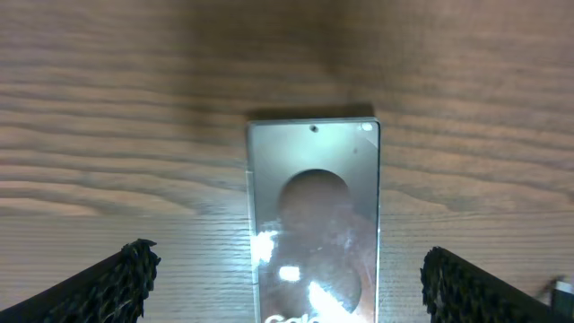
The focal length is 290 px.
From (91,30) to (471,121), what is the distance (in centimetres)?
23.0

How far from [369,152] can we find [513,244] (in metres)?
0.121

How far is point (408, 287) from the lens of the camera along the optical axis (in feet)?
0.638

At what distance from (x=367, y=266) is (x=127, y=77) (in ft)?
0.602

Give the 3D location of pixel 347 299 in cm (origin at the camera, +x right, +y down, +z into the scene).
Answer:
(3.7, 8.7, 18.4)

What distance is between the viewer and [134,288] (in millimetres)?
93

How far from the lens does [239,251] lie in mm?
187

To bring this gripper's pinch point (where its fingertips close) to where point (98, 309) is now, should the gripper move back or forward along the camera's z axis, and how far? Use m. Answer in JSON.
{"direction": "back", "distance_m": 0.020}

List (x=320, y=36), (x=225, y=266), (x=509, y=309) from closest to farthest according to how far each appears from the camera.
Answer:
(x=509, y=309)
(x=320, y=36)
(x=225, y=266)

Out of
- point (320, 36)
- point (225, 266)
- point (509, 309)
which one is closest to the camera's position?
point (509, 309)

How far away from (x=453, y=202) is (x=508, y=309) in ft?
0.449

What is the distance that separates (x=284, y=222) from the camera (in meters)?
0.177

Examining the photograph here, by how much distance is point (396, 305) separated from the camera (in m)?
0.197

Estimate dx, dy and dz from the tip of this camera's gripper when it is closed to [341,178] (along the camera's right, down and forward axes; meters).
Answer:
(0.031, -0.024, 0.076)

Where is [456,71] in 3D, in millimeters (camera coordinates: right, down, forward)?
(100, -54, 173)

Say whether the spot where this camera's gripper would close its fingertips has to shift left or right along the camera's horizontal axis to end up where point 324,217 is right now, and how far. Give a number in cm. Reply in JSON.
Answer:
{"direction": "right", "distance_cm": 2.2}

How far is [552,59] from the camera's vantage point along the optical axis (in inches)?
6.83

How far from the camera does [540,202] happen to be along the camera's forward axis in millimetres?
187

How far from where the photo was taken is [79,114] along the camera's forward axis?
0.562 feet

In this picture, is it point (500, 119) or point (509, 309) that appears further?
point (500, 119)

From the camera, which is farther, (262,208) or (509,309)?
(262,208)

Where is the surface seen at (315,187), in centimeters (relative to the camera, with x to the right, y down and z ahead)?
(1.5, 1.5, 17.2)

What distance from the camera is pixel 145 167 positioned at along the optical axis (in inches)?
6.98

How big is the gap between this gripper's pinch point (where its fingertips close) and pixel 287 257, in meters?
0.089

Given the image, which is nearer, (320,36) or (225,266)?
(320,36)

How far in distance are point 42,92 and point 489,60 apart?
0.870 ft
